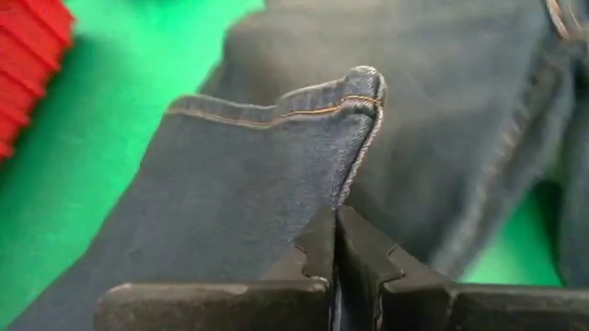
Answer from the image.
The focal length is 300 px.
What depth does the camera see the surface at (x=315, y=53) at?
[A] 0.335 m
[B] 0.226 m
B
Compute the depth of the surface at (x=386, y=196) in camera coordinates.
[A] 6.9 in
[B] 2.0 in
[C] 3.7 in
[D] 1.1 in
A
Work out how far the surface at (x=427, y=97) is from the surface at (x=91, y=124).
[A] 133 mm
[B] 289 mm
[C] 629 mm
B
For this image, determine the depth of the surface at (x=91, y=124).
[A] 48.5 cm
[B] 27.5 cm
B
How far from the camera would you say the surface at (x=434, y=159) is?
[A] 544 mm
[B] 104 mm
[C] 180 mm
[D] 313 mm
C
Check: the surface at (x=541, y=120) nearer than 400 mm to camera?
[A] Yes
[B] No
A
